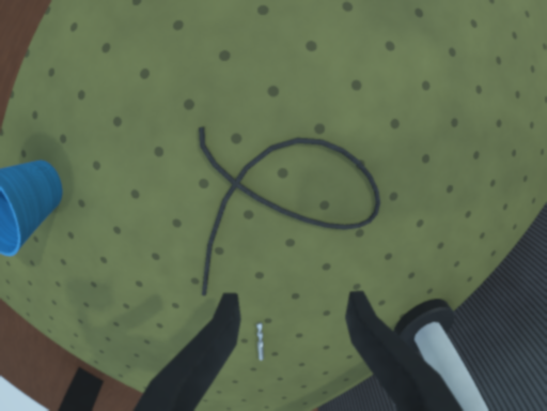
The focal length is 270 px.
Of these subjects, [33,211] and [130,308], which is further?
[130,308]

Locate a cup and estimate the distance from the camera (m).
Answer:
(26, 201), 0.161 m

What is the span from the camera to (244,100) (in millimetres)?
202

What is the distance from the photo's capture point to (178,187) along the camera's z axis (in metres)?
0.23

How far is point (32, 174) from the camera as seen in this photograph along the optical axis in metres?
0.18

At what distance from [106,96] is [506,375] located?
0.70 m

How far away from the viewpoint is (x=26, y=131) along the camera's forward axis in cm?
19.5

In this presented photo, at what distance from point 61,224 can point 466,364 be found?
697 mm

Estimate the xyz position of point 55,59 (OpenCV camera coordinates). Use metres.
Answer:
(-0.205, -0.137, 0.172)

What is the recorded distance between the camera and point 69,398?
1.19 m

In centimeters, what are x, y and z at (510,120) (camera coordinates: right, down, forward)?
(26.0, -9.3, 21.0)

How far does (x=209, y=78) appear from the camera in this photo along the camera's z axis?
19.4 centimetres

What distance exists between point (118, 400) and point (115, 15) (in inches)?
103.89

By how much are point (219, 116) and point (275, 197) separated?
8.3 centimetres

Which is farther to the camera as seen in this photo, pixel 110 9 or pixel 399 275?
pixel 399 275

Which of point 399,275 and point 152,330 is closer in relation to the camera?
point 399,275

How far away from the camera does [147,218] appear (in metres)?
0.24

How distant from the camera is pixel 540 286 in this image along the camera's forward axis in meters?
0.33
